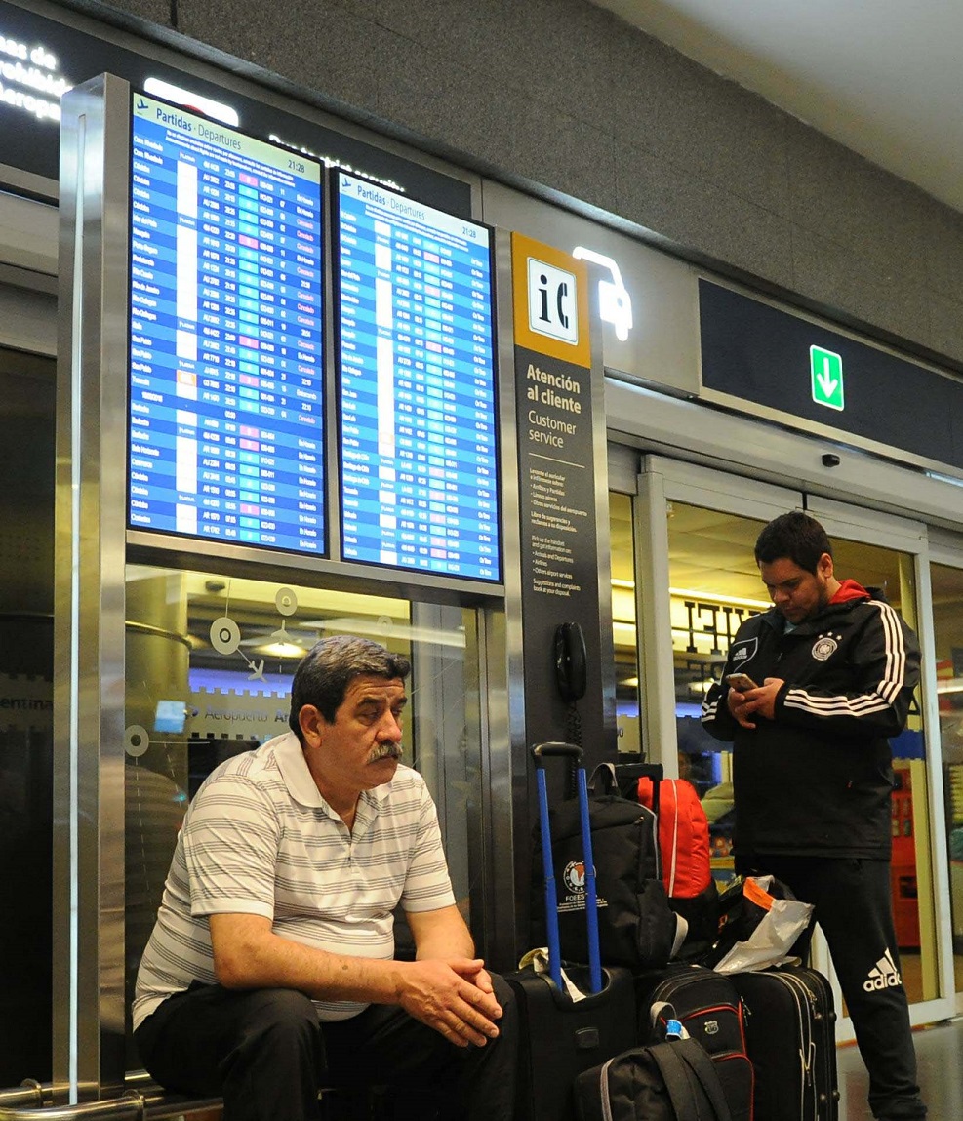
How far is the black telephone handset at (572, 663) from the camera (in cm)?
361.3
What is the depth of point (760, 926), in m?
3.459
